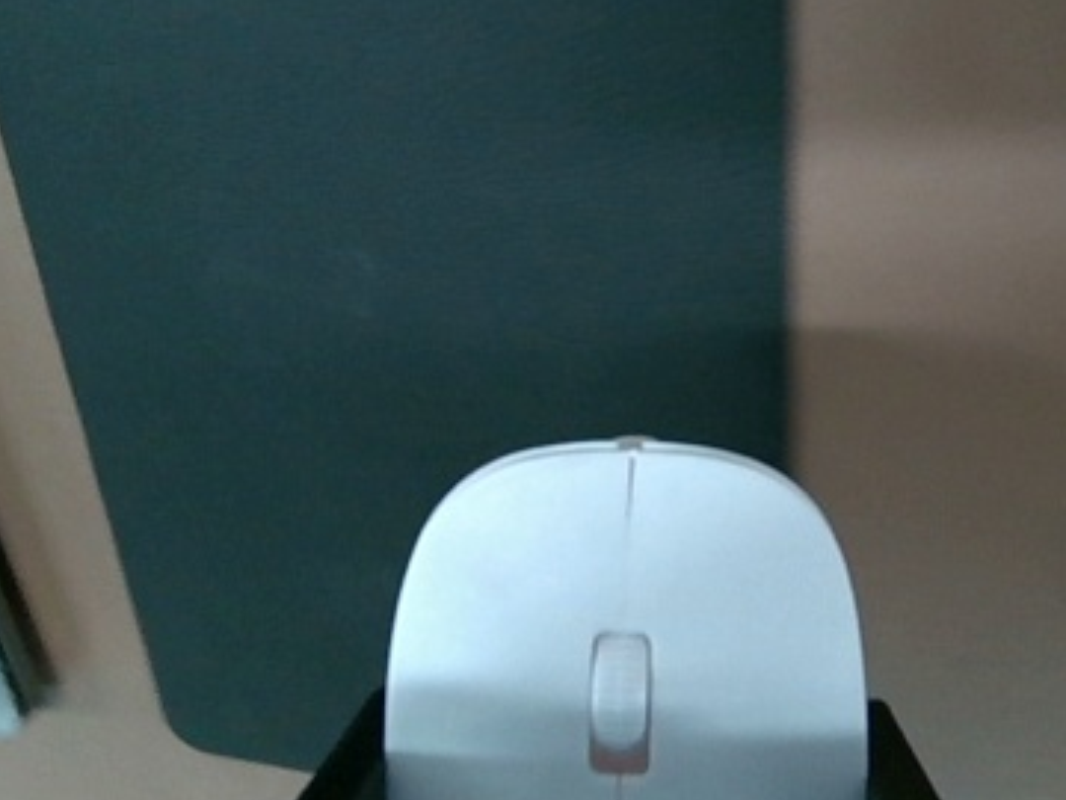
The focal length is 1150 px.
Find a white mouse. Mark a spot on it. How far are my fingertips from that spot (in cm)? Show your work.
Where the fingertips would meet: pixel (630, 749), depth ≈ 16.4 cm
White mouse: pixel (623, 709), depth ≈ 13.4 cm
Ahead = object depth − fingertip depth = 13.4 − 16.4 = -3.0 cm
Right of the fingertips ≈ 0.1 cm
Down from the fingertips ≈ -1.6 cm
Total distance = √(ahead² + right² + down²) = √((-3.0)² + 0.1² + (-1.6)²) = 3.4 cm
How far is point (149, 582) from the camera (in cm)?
27.4
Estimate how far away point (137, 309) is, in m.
0.24
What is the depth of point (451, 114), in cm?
20.6
